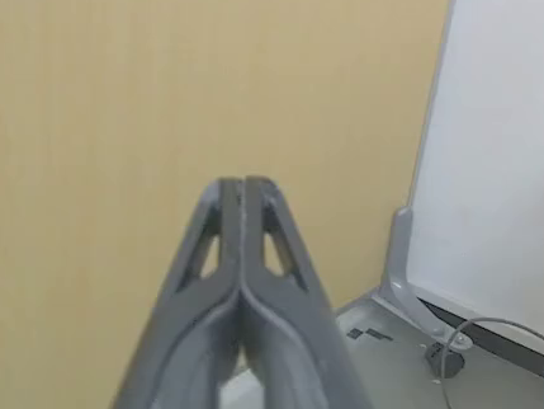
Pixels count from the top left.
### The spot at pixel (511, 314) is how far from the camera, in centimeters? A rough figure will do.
Approx. 117 centimeters.

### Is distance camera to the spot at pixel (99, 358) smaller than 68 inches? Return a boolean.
True

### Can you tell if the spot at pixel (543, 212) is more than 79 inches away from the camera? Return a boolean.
False

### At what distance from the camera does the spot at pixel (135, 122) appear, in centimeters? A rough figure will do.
Approx. 65 centimeters.

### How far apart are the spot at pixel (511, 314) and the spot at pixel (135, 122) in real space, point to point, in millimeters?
Approx. 836 millimeters.

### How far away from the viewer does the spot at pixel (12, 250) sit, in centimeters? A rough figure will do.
Approx. 60 centimeters.

